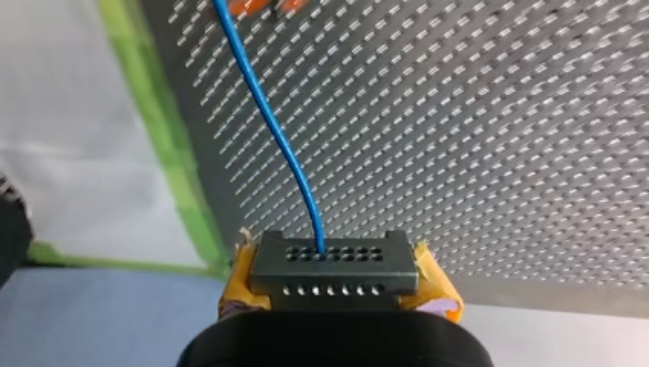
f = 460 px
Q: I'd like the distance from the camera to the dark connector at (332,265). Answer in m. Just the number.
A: 0.124
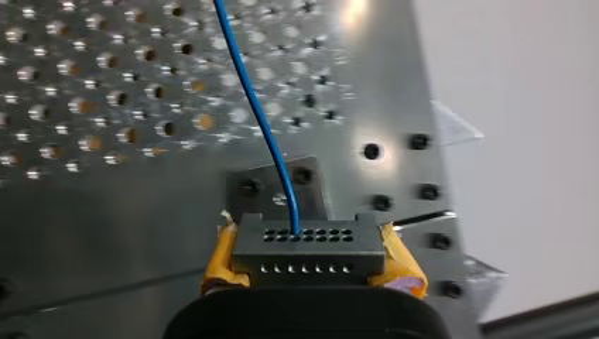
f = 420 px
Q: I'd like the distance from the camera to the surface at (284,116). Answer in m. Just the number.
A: 0.239
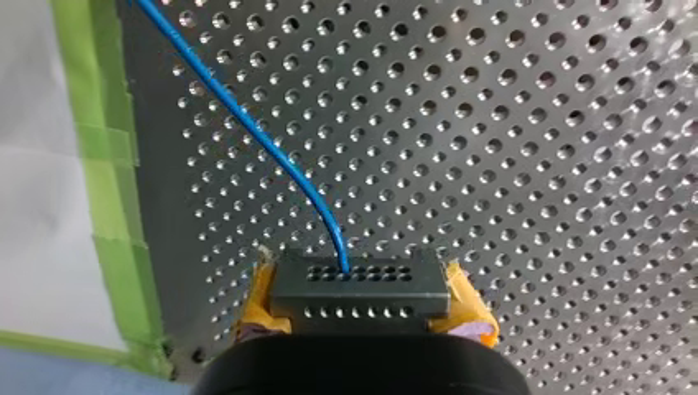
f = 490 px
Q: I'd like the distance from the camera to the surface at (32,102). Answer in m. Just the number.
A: 0.330
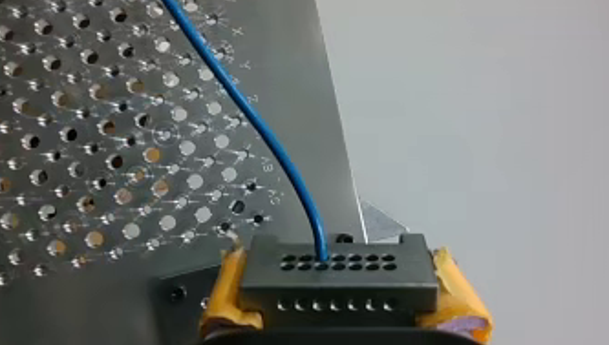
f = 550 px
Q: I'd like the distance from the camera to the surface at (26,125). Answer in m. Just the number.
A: 0.310
